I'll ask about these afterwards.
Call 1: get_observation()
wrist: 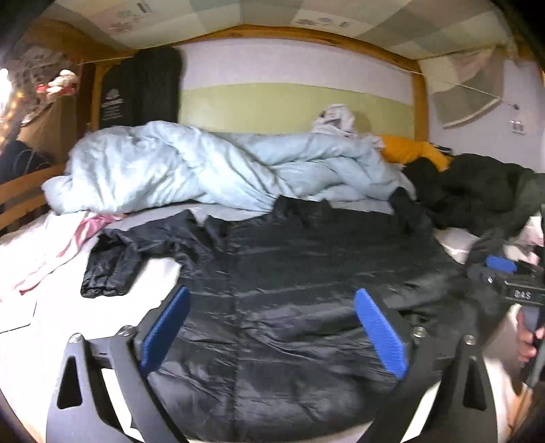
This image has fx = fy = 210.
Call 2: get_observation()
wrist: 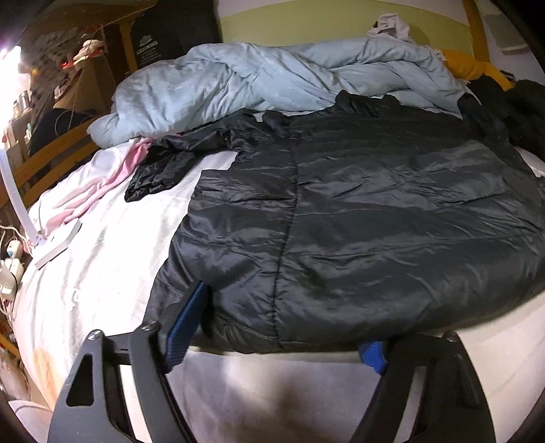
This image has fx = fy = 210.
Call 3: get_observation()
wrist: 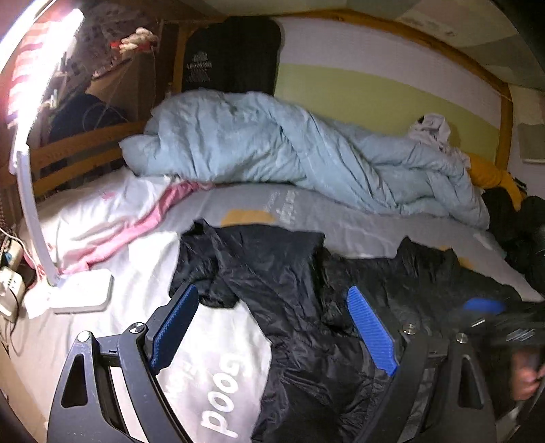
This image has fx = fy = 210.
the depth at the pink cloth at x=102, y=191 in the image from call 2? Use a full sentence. Relative to the camera, the pink cloth at x=102, y=191 in the image from call 2 sits at a depth of 38.2 cm.
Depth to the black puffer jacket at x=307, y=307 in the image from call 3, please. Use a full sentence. The black puffer jacket at x=307, y=307 in the image from call 3 is at a depth of 24.6 cm.
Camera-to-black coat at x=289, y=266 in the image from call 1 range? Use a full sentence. From the lens, the black coat at x=289, y=266 in the image from call 1 is about 33.7 cm away.
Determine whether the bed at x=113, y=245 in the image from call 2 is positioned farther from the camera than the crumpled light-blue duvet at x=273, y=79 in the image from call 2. Nope
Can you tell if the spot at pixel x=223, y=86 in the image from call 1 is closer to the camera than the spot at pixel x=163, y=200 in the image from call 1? Nope
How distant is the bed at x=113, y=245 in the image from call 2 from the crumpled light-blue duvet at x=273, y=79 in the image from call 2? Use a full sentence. The bed at x=113, y=245 in the image from call 2 lies at a distance from the crumpled light-blue duvet at x=273, y=79 in the image from call 2 of about 59.0 cm.
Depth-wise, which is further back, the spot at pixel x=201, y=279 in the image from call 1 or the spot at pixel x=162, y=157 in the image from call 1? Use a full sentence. Between the spot at pixel x=162, y=157 in the image from call 1 and the spot at pixel x=201, y=279 in the image from call 1, the one that lies farther from the camera is the spot at pixel x=162, y=157 in the image from call 1.
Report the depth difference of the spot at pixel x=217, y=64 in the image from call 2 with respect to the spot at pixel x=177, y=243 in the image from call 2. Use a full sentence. Compared with the spot at pixel x=177, y=243 in the image from call 2, the spot at pixel x=217, y=64 in the image from call 2 is farther from the lens by 40.3 cm.
